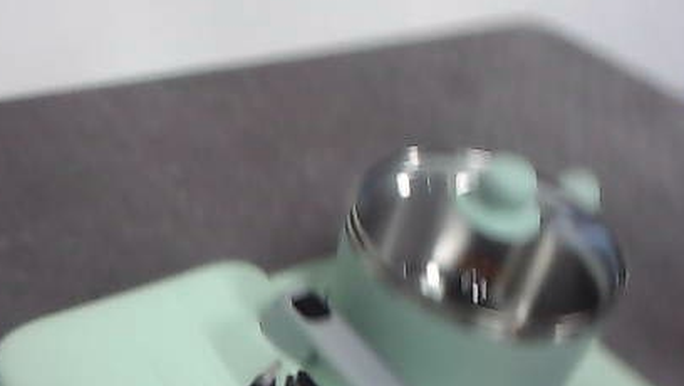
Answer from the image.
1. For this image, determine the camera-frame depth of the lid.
approximately 48.6 centimeters
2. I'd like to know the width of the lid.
approximately 15.6 centimeters
